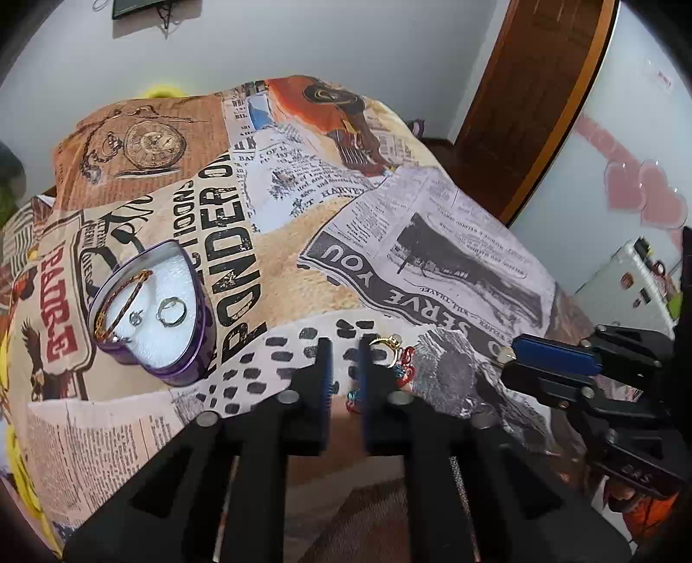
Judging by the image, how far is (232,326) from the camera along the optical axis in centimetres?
17.2

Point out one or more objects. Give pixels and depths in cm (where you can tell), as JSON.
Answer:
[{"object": "purple heart-shaped tin", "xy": [190, 347], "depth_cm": 13.3}, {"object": "silver ring", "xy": [172, 311]}, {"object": "braided bracelet", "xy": [123, 303]}, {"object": "wooden door", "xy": [532, 100], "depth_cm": 112.9}, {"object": "patterned floor", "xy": [359, 511]}, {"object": "gold ring", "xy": [387, 343]}]

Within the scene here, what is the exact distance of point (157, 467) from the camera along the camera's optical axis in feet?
0.137

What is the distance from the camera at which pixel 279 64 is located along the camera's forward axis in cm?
96.4

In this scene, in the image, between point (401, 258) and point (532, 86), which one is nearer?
point (401, 258)

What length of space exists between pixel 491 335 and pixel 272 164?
292 millimetres

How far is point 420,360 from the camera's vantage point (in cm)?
15.0

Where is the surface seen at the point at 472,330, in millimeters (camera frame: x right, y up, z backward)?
(88, -36, -169)

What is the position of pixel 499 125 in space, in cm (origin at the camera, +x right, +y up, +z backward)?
(110.0, 110.1, -144.6)

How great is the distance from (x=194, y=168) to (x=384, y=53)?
4.648ft

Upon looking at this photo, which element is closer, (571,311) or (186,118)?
(571,311)

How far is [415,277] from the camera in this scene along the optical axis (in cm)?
20.9

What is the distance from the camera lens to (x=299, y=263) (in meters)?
0.188

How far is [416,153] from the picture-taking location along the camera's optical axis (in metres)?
0.497

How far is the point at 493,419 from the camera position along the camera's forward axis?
0.065 m

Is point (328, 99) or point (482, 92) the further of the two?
point (482, 92)

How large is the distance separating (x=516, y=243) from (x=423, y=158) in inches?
11.70

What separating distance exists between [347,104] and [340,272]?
54.0 centimetres
